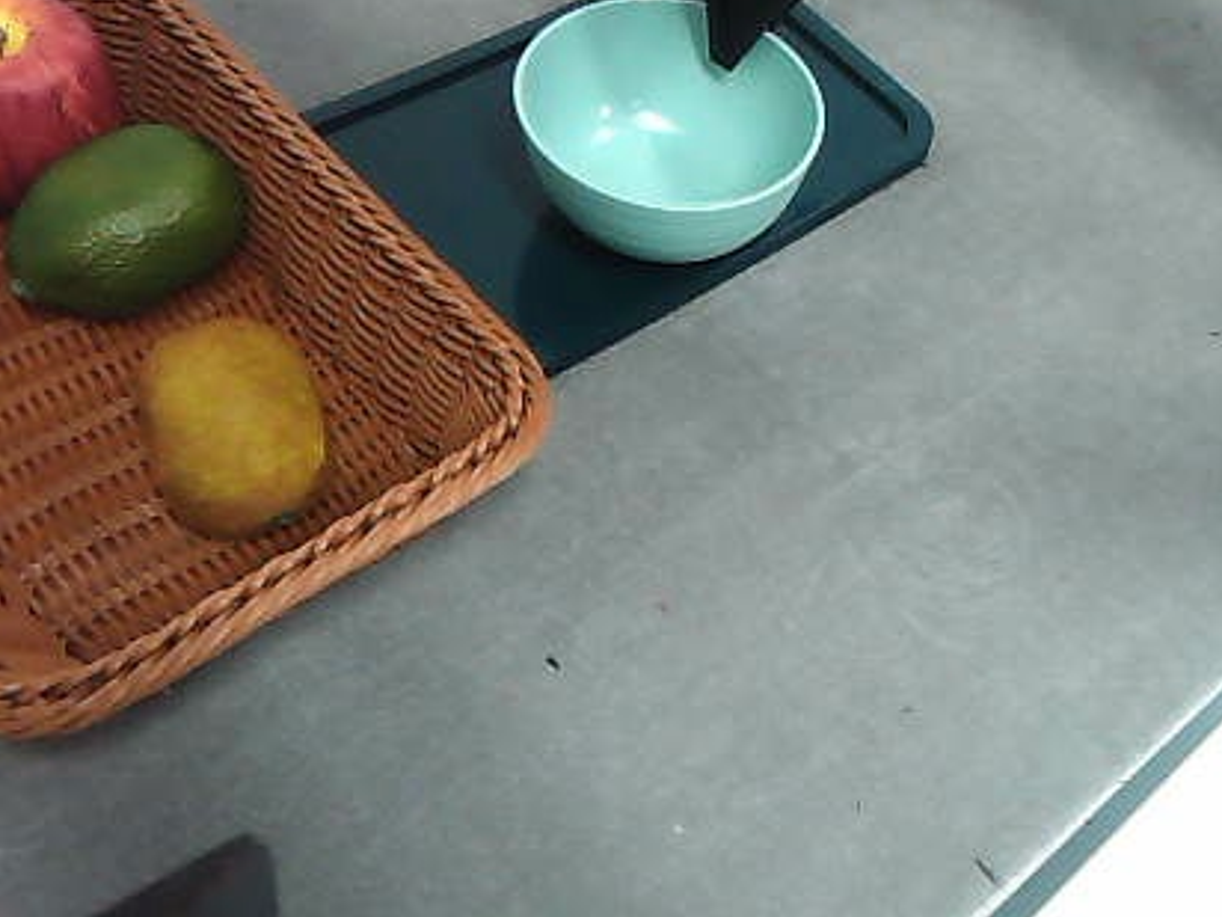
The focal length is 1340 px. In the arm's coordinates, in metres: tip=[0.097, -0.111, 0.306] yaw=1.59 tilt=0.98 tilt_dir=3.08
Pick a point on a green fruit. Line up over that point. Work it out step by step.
Green fruit: at (123, 218)
Going straight down, the gripper lands: below the picture
Gap right in the picture ≈ -0.195 m
Gap up in the picture ≈ 0.304 m
Picture right, in the arm's axes = (cos(yaw), sin(yaw)) = (cos(1.59), sin(1.59)) = (-0.019, 1.000)
Picture up, in the arm's axes = (-sin(yaw), cos(yaw)) = (-1.000, -0.019)
Move = gap right × picture right + gap up × picture up = -0.195 × (-0.019, 1.000) + 0.304 × (-1.000, -0.019) = (-0.300, -0.201) m
Goal = tip + move = (0.097, -0.111) + (-0.300, -0.201) = (-0.203, -0.312) m
Distance to move = √((-0.300)² + (-0.201)²) = 0.361 m
Lined up already (within 0.02 m)? 0.361 ≥ 0.02, so no
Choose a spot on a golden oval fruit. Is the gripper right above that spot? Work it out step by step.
Golden oval fruit: at (232, 422)
Going straight down, the gripper lands: below the picture
Gap right in the picture ≈ -0.145 m
Gap up in the picture ≈ 0.226 m
Picture right, in the arm's axes = (cos(yaw), sin(yaw)) = (cos(1.59), sin(1.59)) = (-0.019, 1.000)
Picture up, in the arm's axes = (-sin(yaw), cos(yaw)) = (-1.000, -0.019)
Move = gap right × picture right + gap up × picture up = -0.145 × (-0.019, 1.000) + 0.226 × (-1.000, -0.019) = (-0.223, -0.149) m
Goal = tip + move = (0.097, -0.111) + (-0.223, -0.149) = (-0.126, -0.260) m
Distance to move = √((-0.223)² + (-0.149)²) = 0.268 m
Lined up (within 0.02 m)? 0.268 ≥ 0.02, so no
